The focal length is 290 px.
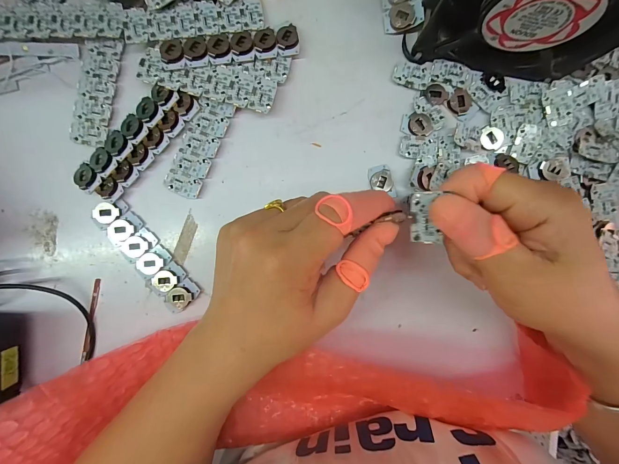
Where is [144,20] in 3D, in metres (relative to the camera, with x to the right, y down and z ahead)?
(-0.129, -0.165, 0.225)

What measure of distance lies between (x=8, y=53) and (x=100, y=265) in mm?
183

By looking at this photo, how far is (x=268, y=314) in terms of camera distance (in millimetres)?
142

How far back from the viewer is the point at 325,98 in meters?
0.238

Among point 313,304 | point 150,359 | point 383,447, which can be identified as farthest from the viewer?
point 150,359

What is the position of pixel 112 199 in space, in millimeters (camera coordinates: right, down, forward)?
(-158, -26, 232)

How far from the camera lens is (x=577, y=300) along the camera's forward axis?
0.145 m

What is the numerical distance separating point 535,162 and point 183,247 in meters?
0.293

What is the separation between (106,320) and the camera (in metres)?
0.239

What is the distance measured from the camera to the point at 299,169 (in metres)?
0.239

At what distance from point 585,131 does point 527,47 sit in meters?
0.088

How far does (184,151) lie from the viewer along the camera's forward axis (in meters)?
0.233

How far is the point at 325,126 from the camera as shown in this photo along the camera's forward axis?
238 mm

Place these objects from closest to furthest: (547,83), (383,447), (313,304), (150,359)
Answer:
(313,304), (383,447), (150,359), (547,83)

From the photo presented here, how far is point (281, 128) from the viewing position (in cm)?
23.8

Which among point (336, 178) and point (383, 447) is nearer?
point (383, 447)

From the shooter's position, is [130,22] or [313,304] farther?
[130,22]

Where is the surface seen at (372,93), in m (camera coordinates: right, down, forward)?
(0.051, -0.114, 0.237)

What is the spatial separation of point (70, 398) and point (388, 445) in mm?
201

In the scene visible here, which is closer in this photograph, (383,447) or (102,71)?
(383,447)

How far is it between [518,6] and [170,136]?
9.80 inches

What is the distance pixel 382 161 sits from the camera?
236mm

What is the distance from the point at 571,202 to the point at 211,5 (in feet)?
0.909
